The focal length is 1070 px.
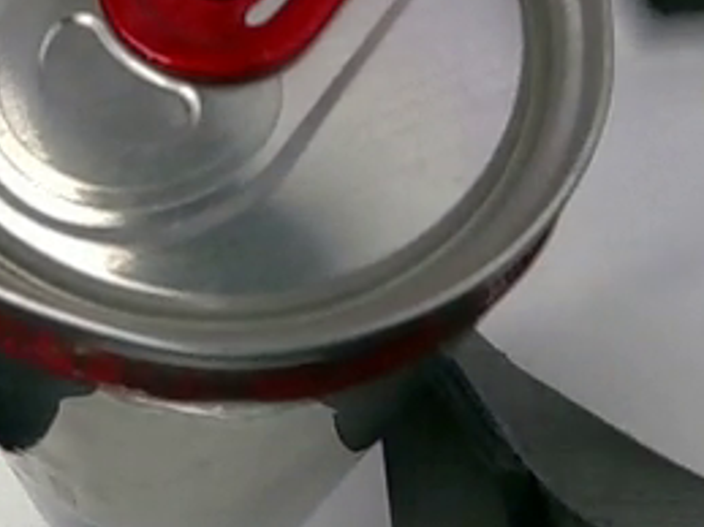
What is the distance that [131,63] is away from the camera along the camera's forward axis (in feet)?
0.219

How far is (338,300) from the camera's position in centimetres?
6.5

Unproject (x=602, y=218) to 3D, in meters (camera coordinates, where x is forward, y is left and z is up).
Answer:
(0.365, -0.082, 0.016)

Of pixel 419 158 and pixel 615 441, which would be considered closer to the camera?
pixel 419 158

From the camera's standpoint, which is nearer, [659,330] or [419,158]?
[419,158]

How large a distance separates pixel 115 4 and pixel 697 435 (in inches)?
12.52

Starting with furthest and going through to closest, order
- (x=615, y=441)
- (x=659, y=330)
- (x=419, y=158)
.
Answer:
(x=659, y=330) > (x=615, y=441) > (x=419, y=158)

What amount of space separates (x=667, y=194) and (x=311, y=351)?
327 mm

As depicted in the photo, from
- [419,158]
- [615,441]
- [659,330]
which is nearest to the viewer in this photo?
[419,158]

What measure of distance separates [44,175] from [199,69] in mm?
12

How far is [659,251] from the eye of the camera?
36.5 centimetres

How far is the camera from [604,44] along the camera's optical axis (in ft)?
0.239

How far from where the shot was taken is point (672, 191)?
0.371 meters

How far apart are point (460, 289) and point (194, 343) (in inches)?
0.64

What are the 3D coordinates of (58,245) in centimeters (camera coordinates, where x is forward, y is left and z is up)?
(6.3, 1.8, 0.1)

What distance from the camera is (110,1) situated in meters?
0.067

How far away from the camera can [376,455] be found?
332 millimetres

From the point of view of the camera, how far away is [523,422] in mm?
96

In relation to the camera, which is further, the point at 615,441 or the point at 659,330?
the point at 659,330

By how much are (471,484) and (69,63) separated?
49mm

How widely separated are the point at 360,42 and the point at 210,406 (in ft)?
0.085

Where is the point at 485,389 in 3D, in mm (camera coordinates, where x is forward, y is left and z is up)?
(104, -12, -12)

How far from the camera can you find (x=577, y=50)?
0.238ft
